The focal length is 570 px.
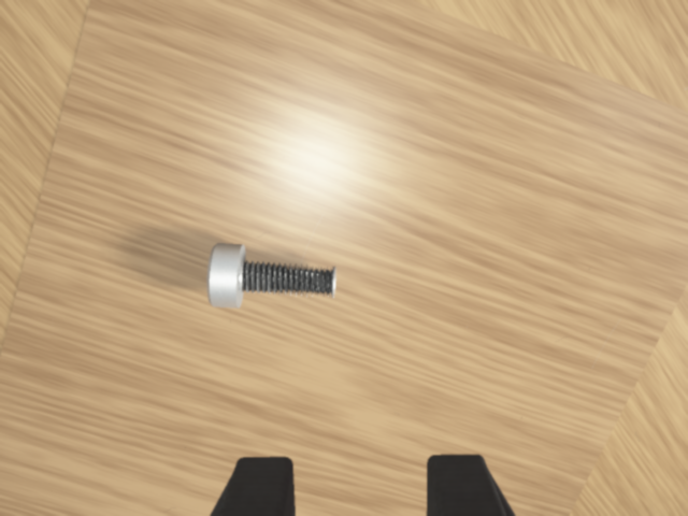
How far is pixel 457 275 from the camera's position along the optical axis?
0.29 m

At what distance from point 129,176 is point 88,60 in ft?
0.18

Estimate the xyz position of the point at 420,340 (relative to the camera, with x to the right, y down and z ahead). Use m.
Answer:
(0.040, 0.043, 0.296)

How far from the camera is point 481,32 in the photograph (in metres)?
0.26

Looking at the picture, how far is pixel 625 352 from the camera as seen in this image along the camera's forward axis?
0.30 meters

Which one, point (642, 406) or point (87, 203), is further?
point (642, 406)

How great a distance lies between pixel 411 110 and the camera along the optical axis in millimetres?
270

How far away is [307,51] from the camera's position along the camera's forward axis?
26.3 centimetres

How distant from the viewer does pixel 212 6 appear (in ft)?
0.85

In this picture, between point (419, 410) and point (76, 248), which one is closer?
point (76, 248)

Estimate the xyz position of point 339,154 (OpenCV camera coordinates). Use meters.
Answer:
(-0.002, -0.050, 0.274)

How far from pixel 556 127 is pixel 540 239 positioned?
0.06m

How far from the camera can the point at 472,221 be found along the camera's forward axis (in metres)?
0.28

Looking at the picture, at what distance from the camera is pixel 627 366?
0.993ft

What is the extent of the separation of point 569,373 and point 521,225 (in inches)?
3.38

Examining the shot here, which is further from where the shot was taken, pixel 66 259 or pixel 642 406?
pixel 642 406

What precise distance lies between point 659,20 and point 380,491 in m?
0.28
